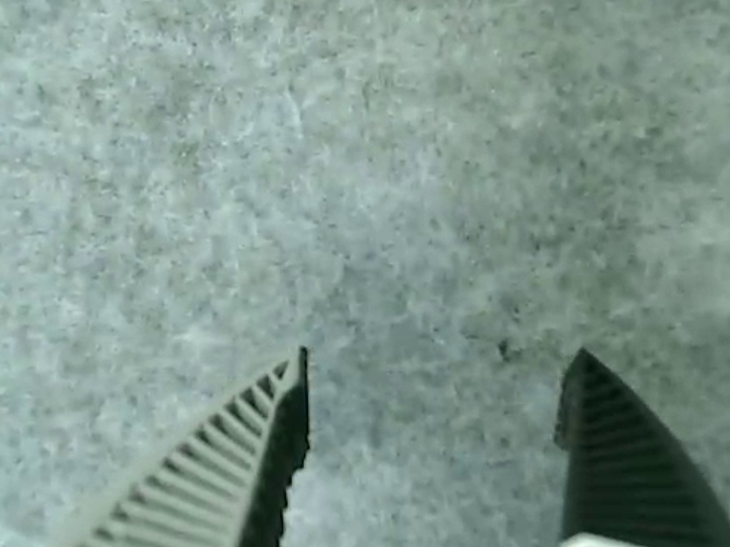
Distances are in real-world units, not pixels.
direct distance the point at x=711, y=224–the point at x=241, y=472 = 11 cm
the point at x=244, y=238 observed depth = 15 cm
distance camera to the point at x=241, y=472 = 9 cm
nearer item, the point at x=351, y=388 vs the point at x=624, y=527 = The point at x=624, y=527
depth of the point at x=30, y=133 = 15 cm
the point at x=711, y=224 distance from viewpoint = 14 cm
distance from camera to the point at x=652, y=65 = 14 cm
